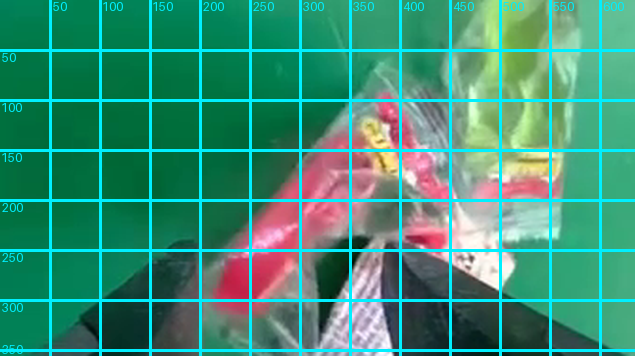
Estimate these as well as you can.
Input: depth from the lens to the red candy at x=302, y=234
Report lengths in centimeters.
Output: I'd say 12.2 cm.
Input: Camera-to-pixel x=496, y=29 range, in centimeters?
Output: Close to 13.1 cm.
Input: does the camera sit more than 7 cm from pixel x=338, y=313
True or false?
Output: True
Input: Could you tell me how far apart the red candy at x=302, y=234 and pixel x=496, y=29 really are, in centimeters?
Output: Estimated: 5.9 cm.
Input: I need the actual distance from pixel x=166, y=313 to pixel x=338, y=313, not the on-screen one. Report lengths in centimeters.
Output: Straight line: 6.3 cm.
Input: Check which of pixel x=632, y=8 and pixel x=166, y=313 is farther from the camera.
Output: Pixel x=632, y=8.
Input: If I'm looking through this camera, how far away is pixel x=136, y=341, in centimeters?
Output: Pixel x=136, y=341 sits about 6.8 cm away.
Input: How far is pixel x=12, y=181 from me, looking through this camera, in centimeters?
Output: The depth is 11.0 cm.
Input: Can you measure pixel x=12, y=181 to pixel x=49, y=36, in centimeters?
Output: About 2.8 cm, straight-line.
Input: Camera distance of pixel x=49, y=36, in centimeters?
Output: It's roughly 10.3 cm from the lens.
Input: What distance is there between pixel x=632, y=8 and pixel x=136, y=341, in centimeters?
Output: roughly 13.4 cm
